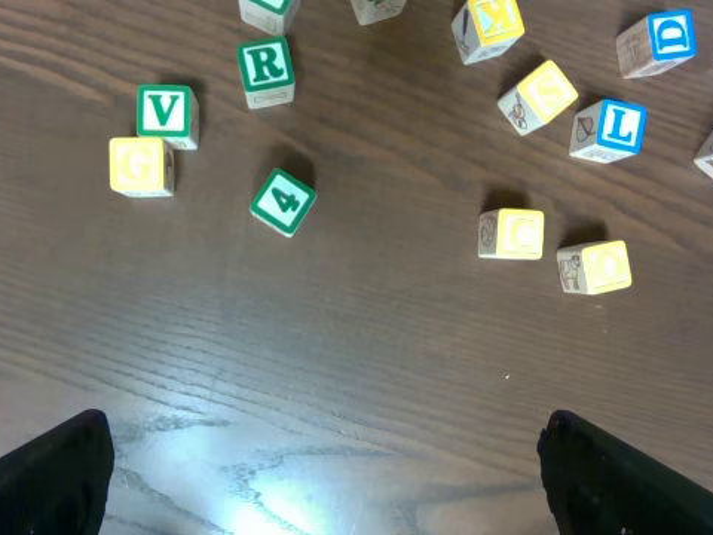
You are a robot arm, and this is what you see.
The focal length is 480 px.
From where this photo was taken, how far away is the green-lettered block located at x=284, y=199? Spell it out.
Twenty-eight centimetres

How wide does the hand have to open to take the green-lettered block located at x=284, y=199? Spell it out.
Three centimetres

